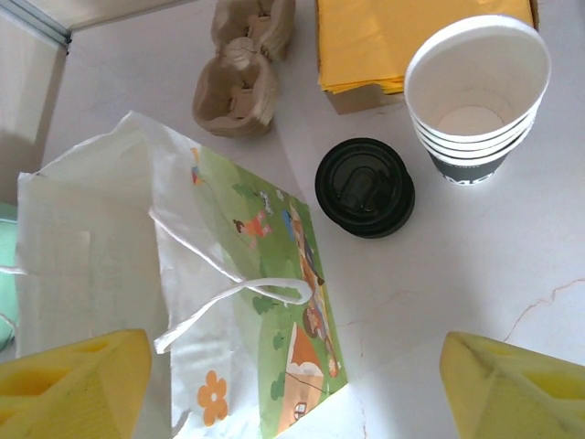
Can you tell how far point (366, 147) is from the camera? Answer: 35.0 cm
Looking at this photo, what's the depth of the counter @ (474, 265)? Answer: 35.7 cm
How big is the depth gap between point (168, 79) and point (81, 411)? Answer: 53.0 cm
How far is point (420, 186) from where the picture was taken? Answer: 39.3 cm
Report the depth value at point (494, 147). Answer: 25.2 cm
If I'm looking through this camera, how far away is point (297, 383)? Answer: 27.9 cm
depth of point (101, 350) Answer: 7.8 cm
